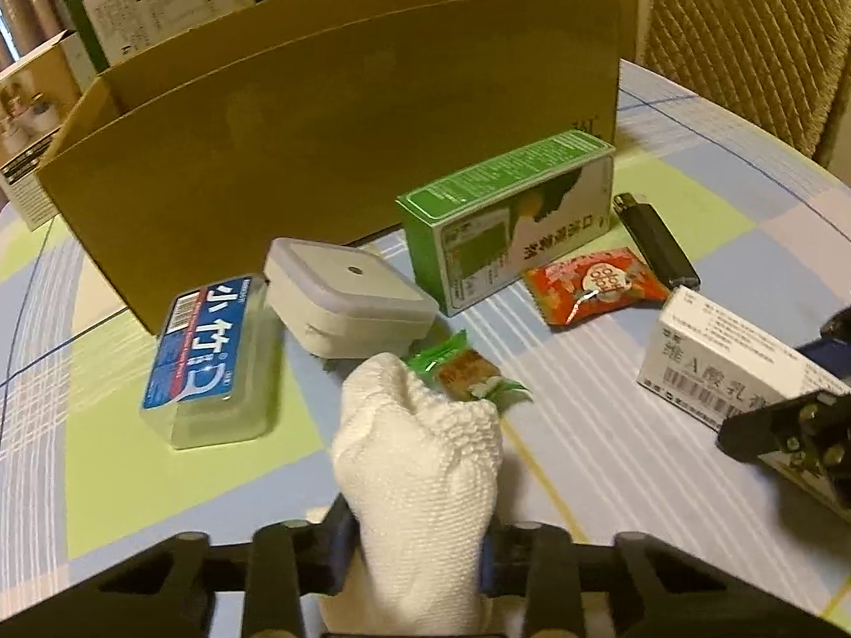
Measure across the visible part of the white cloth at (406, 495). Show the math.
Actual span ≈ 4.0 cm
Edges: (341, 491), (494, 501)
Apparent span = √((494 − 341)² + (501 − 491)²) = 153 px
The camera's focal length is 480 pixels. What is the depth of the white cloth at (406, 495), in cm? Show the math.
Depth = focal length × actual span ÷ apparent span = 480 × 4.0 ÷ 153 = 12.5 cm
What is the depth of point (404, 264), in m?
0.263
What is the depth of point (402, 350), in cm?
21.1
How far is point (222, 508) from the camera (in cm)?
19.2
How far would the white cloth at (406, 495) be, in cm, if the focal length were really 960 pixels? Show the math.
Depth = focal length × actual span ÷ apparent span = 960 × 4.0 ÷ 153 = 25.1 cm
